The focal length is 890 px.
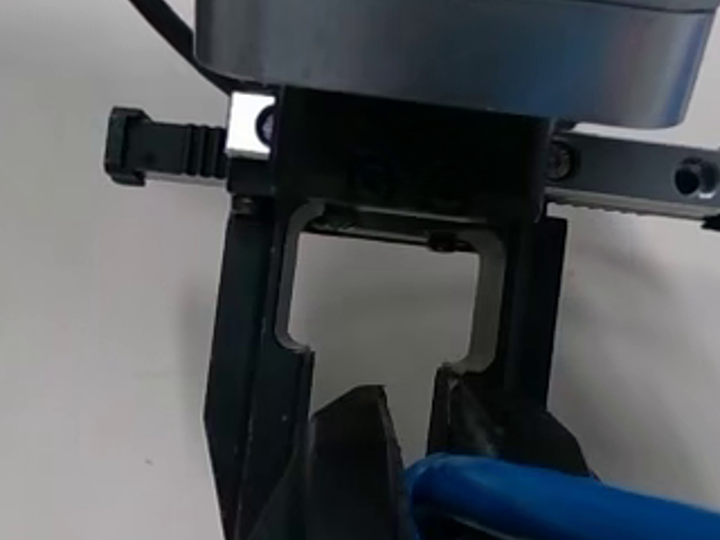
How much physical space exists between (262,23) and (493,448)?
0.04m

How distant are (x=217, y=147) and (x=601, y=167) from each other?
0.191 feet

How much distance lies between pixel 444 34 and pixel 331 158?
3.8 cm

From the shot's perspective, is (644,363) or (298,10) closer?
(298,10)

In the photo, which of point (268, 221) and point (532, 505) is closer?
point (532, 505)

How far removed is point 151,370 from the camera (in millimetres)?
192

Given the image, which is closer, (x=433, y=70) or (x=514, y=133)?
(x=433, y=70)

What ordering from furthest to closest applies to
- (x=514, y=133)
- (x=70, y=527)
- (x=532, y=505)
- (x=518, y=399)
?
(x=70, y=527), (x=514, y=133), (x=518, y=399), (x=532, y=505)

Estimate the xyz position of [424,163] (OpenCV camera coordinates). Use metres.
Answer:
(0.008, -0.014, 0.120)

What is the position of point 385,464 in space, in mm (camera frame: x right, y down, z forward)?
(2, 17, 75)

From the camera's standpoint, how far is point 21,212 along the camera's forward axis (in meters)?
0.22

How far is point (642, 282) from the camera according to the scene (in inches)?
8.88

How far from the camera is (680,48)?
0.09 m

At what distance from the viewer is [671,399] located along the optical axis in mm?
204

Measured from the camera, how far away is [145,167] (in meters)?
0.14

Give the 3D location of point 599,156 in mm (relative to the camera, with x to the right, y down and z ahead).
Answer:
(35, -17, 133)

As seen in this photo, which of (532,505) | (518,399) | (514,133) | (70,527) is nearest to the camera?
(532,505)

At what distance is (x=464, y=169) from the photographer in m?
0.12

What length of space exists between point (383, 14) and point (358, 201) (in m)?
0.04

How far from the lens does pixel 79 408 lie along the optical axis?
0.18m

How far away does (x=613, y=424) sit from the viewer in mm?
197

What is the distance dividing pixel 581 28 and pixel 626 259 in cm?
15.5

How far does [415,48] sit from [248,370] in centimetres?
5.8
